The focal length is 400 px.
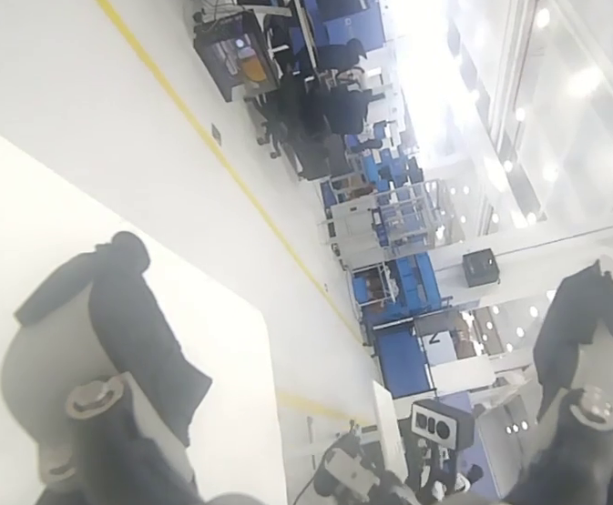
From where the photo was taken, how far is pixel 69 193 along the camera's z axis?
44.6 centimetres

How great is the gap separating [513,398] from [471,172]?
3993mm

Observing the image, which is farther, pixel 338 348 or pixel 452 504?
pixel 338 348

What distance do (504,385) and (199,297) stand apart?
7411mm

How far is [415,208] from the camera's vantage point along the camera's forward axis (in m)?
6.679

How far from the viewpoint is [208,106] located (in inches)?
111.30

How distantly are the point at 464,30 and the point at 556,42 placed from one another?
141.1 centimetres

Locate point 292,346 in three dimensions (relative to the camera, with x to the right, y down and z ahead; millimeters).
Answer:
(-80, 758, 3271)

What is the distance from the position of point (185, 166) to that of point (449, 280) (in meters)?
5.464

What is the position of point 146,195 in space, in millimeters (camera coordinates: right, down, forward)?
(-660, -240, 1853)

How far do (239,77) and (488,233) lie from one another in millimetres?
5537

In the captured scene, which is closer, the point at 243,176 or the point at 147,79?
the point at 147,79

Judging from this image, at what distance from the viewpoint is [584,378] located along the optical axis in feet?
0.260

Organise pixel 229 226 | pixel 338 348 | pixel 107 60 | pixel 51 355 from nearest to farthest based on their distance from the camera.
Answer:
pixel 51 355, pixel 107 60, pixel 229 226, pixel 338 348

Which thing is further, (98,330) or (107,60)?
(107,60)

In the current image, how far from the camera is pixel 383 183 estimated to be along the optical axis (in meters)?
6.613

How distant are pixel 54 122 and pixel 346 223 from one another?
17.462ft

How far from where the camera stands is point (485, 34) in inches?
237.96

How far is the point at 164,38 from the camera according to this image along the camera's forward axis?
2449 mm

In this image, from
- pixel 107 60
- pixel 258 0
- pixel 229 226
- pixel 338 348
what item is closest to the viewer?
pixel 107 60

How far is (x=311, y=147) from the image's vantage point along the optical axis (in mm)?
4535

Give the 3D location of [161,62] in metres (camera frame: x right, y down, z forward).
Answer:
(-0.744, -1.012, 2.331)

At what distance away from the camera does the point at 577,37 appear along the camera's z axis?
488.3 centimetres
